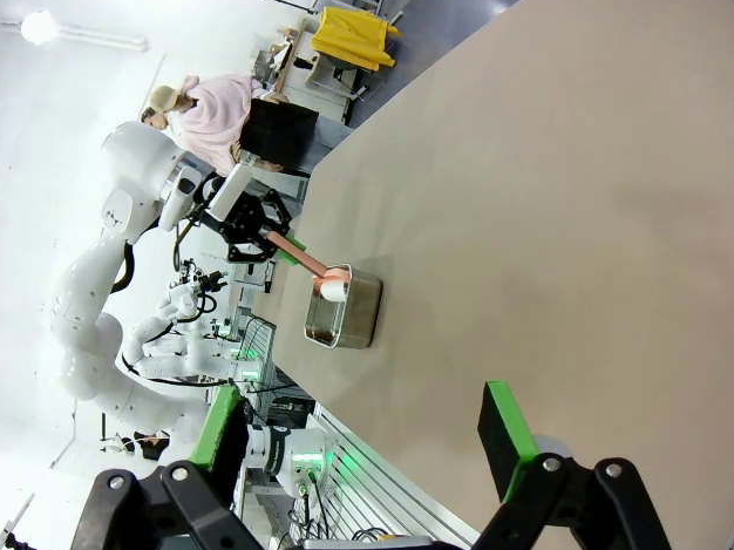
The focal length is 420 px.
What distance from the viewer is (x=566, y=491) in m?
0.087

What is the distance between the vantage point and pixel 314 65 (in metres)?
3.508

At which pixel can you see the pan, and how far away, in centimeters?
(346, 321), 58.7 centimeters

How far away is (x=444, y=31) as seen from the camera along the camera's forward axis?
241.0 cm

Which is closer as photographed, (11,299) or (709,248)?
(709,248)

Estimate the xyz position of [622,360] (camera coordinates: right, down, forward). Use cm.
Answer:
(17.5, 5.8, 25.3)

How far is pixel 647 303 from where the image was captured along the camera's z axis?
243mm

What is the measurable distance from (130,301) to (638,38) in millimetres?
4542

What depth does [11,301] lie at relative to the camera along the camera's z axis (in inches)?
134.60

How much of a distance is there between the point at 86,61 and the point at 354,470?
17.050 ft

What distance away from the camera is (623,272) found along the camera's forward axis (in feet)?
0.879

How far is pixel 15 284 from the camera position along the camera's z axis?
135.66 inches

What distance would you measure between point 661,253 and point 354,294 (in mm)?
416

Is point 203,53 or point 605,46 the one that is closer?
point 605,46

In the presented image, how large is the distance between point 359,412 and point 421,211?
0.982ft

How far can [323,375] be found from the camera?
0.769 metres

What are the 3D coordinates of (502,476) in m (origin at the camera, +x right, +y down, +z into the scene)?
(0.038, 0.056, 0.106)

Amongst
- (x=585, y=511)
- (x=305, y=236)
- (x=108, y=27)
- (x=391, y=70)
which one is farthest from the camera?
(x=108, y=27)

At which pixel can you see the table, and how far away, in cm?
(579, 204), 31.9 cm
